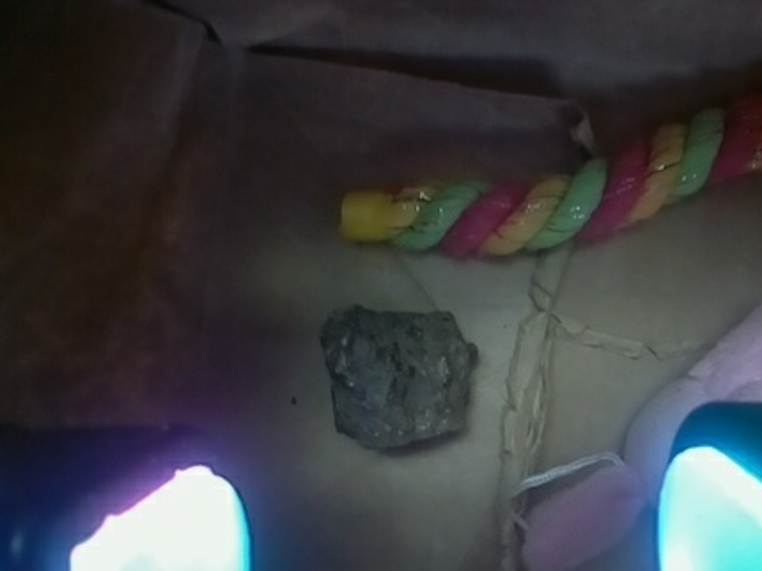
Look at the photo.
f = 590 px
[INFO] the rock at <401, 367> width (real): 3.2 centimetres
[INFO] the rock at <401, 367> depth (from camera): 13.0 centimetres
